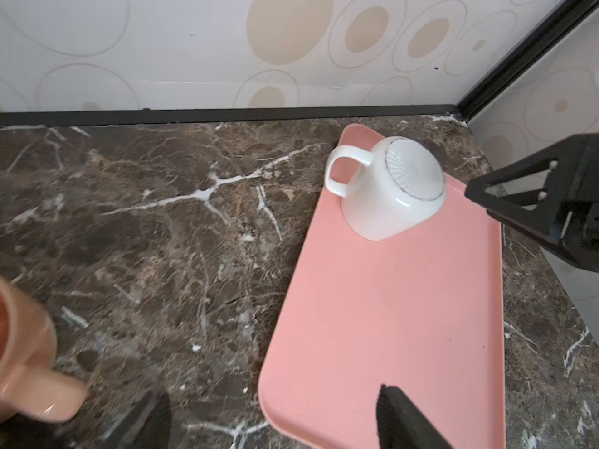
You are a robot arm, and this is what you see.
Is the surface at <268, 132> nearer to the camera than the surface at <253, 318>, or the other way round?

surface at <253, 318>

Say which is more distant from the camera: the surface at <585, 103> or the surface at <152, 96>.

surface at <585, 103>

From this vantage point, how far off is the surface at <294, 15>? Answer in cm. No need to be exact.

35

depth from camera for the surface at <378, 352>
Answer in cm. No need to be exact.

33

How far is the surface at <124, 248> located from the surface at <152, 96>? Answer in cm. No need to be exact.

19

what is distance of the surface at <124, 248> to the camera
Answer in cm. No need to be exact.

28

